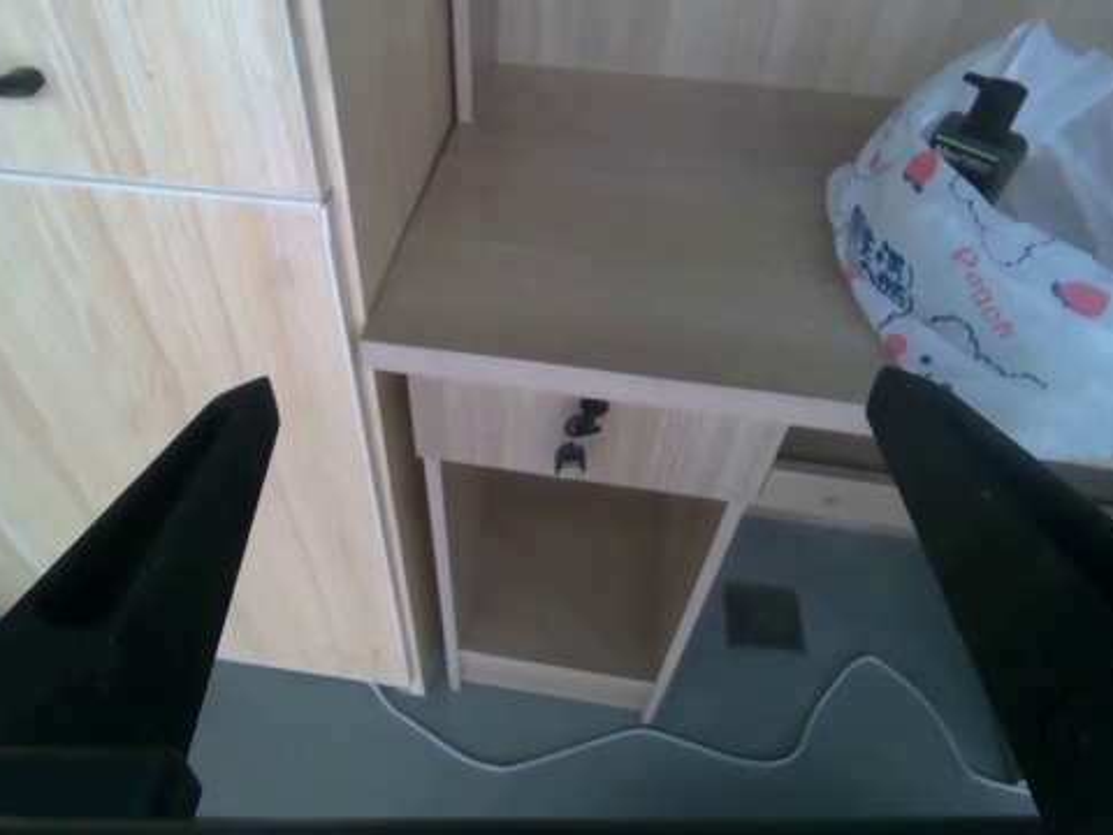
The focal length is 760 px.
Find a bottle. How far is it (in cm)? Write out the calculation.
Pixel: (975, 140)
Edge pixels: (951, 113), (1024, 153)
Span in pixels = √((1024 − 951)² + (153 − 113)²) = 83 px
Physical span ≈ 5.7 cm
Distance from the camera = focal length × physical span ÷ span in pixels = 760 × 5.7 ÷ 83 = 52.2 cm
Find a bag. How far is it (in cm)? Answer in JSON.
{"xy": [1063, 311], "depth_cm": 43.9}
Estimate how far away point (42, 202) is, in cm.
47.6
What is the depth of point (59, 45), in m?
0.40
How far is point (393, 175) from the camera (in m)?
0.55
